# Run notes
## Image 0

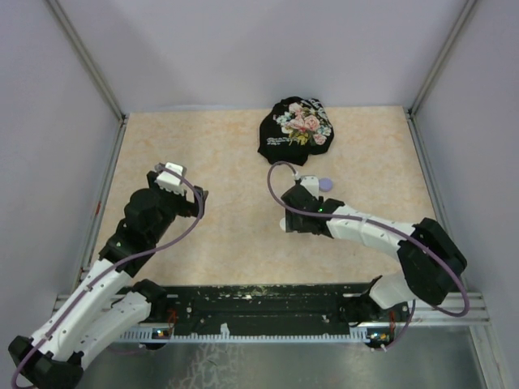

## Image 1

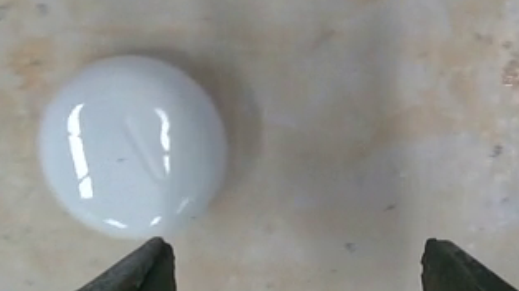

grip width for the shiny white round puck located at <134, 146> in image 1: 0.05 m
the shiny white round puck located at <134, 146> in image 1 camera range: 0.18 m
